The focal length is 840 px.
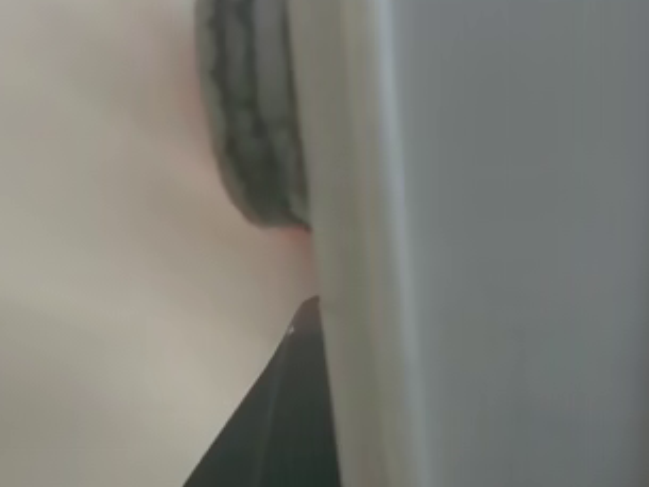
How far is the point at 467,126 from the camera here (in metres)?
0.059

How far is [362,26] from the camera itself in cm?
5.8

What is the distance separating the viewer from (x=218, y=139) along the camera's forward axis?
6.8 centimetres

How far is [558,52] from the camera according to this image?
57 mm

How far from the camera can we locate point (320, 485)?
67mm

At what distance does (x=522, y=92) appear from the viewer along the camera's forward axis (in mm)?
58

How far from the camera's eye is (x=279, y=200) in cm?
6.8

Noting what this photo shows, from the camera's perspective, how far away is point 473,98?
2.30 inches

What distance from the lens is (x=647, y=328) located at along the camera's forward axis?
6.0 cm
